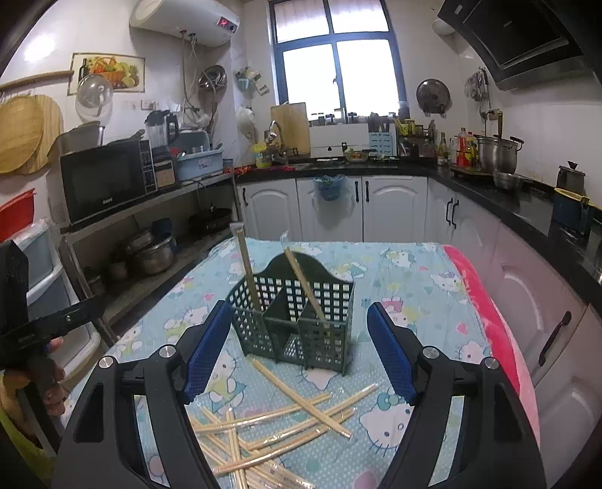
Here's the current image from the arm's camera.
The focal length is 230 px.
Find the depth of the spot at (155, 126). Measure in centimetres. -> approx. 91 centimetres
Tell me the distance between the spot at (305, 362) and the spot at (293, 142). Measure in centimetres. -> approx. 181 centimetres
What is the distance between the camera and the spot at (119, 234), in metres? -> approx. 1.00 metres
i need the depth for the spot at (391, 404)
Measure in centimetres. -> approx. 24 centimetres
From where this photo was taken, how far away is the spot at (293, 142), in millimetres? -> approx. 1797 millimetres
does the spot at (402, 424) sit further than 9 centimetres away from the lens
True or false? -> true
